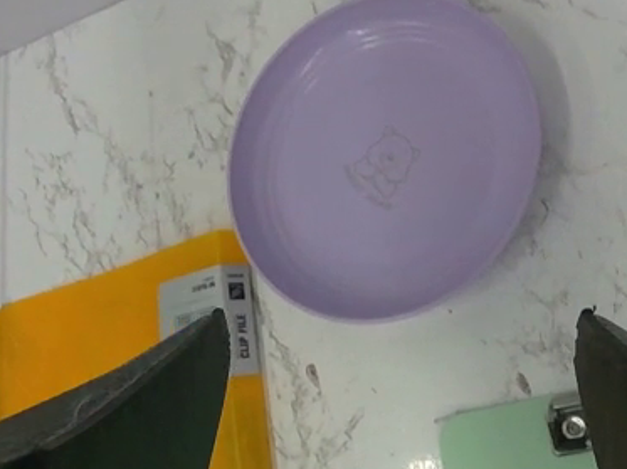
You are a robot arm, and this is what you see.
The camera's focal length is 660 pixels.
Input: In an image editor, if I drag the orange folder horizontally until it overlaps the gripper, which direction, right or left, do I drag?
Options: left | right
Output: right
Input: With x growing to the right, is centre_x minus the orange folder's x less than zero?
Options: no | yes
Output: no
